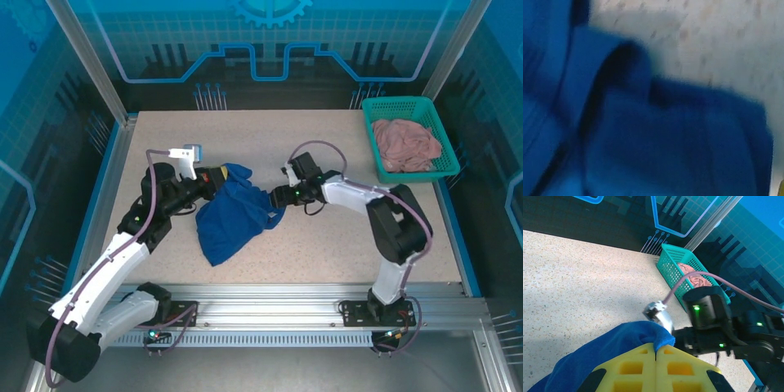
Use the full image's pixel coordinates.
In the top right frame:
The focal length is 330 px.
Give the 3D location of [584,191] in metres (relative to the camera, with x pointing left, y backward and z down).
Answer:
(0.025, -0.123, 0.034)

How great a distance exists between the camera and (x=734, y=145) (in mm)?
105

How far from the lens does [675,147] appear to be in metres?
0.108

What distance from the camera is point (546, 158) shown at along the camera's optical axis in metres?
0.116

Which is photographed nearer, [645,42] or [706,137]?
[706,137]

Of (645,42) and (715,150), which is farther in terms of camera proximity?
(645,42)

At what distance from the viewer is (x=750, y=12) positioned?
0.390ft

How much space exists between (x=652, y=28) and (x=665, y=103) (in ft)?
0.100

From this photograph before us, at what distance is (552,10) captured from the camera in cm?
12.8

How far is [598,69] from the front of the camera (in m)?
0.118

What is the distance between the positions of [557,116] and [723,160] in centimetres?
5.9

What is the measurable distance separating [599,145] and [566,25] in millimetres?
48

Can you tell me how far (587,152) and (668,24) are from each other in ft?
0.185

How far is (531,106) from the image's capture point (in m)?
0.116

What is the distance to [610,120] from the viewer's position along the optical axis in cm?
11.5

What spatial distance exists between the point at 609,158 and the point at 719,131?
3.8 centimetres

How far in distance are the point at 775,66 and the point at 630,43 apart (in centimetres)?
5.2

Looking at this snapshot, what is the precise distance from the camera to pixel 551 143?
0.383ft

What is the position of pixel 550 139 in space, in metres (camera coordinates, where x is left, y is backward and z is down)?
(0.036, -0.117, 0.015)

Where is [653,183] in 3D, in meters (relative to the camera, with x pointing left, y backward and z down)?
(0.000, -0.109, 0.027)
